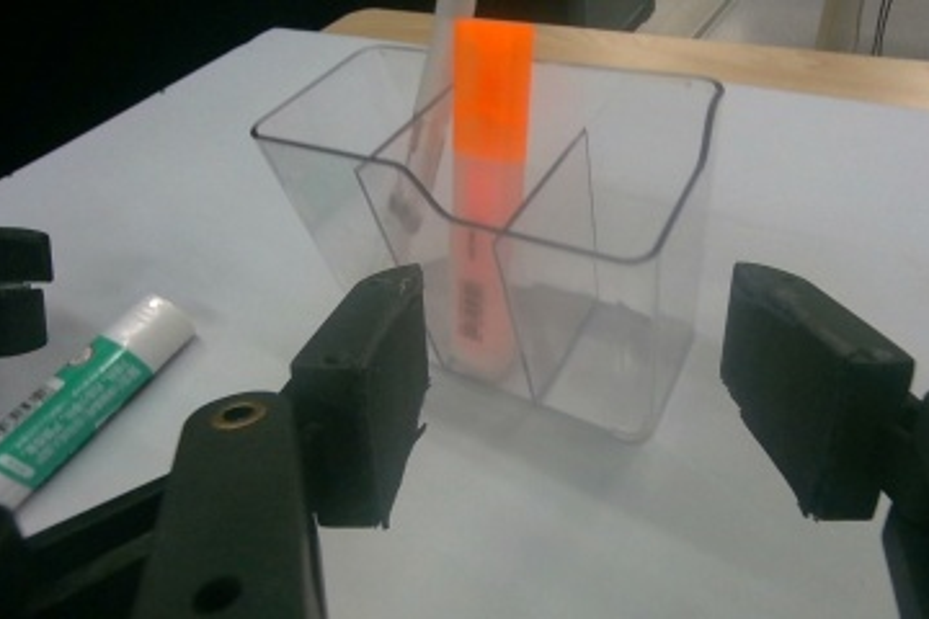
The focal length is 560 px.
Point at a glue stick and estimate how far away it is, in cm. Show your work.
Location: (89, 388)
Edges: (56, 371), (102, 424)
Size in pixels = sqrt((102 - 56)^2 + (424 - 371)^2) = 70 px
Actual size: about 2.6 cm
Distance from the camera = focal length * actual size / size in pixels = 560 * 2.6 / 70 = 20.8 cm
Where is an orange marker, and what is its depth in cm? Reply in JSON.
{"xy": [489, 156], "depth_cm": 17.7}
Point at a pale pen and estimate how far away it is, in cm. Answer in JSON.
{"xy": [421, 143], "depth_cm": 17.3}
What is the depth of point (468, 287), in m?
0.171
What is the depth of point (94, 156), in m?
0.391
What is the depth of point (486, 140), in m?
0.176
